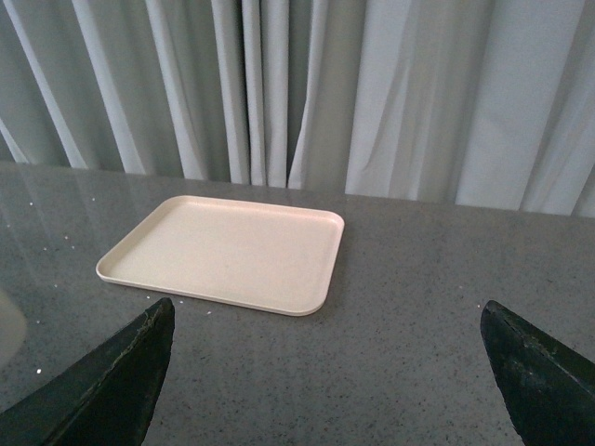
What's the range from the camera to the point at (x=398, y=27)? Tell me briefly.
47.6cm or so.
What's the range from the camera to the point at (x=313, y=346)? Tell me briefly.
38.4cm or so.
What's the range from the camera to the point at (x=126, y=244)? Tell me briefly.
53.2cm or so.
